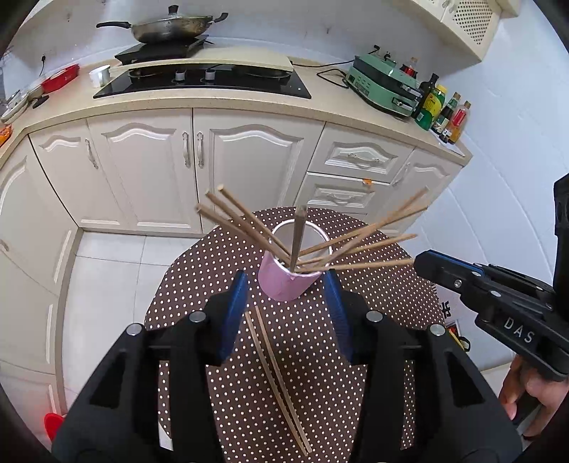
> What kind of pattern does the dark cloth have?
It is covered in small, light polka dots.
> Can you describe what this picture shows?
A handheld gripper reaches into a kitchen with pale cabinets, where thin wooden sticks rest in and across a pink and white container on a dark cloth, with two more sticks lying on the cloth.
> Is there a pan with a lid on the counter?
Yes, a lidded metal pan is on the counter at the back.
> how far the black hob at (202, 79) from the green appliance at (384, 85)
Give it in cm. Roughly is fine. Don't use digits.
sixty-five centimetres
